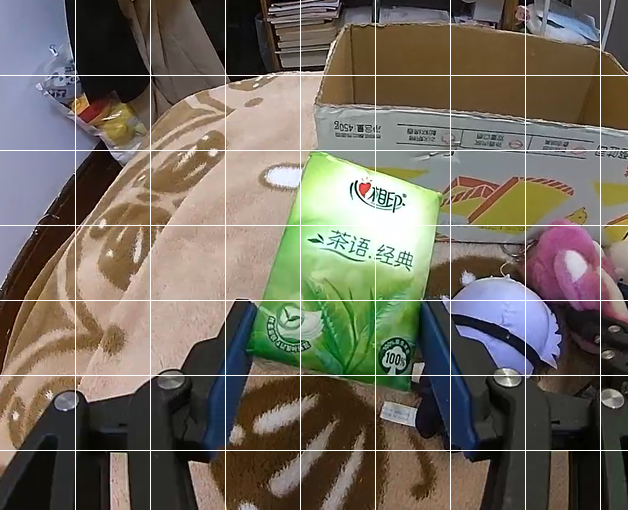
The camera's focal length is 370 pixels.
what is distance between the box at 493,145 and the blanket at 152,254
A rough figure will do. approx. 0.27 metres
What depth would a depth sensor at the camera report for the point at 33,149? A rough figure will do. approx. 0.82 metres
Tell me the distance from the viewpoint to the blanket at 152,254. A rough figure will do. approx. 0.29 metres
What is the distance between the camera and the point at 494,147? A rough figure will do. approx. 0.18 metres
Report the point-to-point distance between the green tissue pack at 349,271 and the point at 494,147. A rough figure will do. approx. 0.13 metres
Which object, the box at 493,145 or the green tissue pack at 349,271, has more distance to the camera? the box
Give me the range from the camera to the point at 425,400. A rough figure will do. approx. 0.20 metres
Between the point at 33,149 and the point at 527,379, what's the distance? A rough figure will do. approx. 1.18 metres
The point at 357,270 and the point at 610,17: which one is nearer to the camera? the point at 357,270
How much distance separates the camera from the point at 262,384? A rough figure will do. approx. 0.22 metres
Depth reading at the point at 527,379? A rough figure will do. approx. 0.07 metres
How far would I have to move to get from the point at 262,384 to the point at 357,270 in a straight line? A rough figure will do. approx. 0.14 metres
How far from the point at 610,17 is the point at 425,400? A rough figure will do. approx. 0.93 metres
